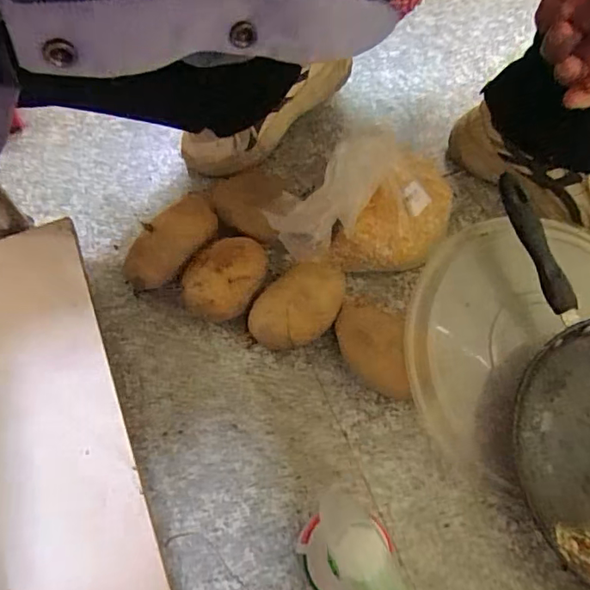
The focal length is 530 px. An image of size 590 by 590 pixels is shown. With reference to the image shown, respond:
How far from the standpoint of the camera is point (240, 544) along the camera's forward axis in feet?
1.567

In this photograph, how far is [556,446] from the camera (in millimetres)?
480

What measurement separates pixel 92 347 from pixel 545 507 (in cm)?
41.7

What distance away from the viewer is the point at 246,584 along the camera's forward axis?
0.462 meters

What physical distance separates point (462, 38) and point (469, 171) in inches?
9.94

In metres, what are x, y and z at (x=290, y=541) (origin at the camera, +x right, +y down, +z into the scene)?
(-0.004, 0.224, 0.477)

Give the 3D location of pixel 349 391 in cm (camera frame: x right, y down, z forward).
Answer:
(5.6, 9.9, 54.0)

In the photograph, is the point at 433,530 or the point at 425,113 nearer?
the point at 433,530

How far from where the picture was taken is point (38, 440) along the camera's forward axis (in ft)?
1.337

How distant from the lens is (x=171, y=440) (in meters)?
0.522

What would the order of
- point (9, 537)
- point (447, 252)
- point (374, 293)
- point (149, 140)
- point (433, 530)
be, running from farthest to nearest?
point (149, 140) > point (374, 293) > point (447, 252) > point (433, 530) > point (9, 537)

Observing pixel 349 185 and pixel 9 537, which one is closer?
pixel 9 537

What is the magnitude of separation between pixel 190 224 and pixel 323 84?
0.270 m

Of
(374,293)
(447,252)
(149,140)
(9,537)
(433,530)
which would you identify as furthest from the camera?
(149,140)

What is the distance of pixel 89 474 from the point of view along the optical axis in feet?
1.307

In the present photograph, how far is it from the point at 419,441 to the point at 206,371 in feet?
0.748

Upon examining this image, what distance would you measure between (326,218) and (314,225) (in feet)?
0.043

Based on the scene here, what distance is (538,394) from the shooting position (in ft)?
1.601

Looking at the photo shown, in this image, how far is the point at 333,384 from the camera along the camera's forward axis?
0.543 meters

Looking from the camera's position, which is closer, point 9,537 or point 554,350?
point 9,537

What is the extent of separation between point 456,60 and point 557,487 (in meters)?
0.588

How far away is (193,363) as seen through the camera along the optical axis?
1.839 feet

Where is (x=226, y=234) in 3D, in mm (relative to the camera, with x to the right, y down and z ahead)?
(-78, -69, 596)
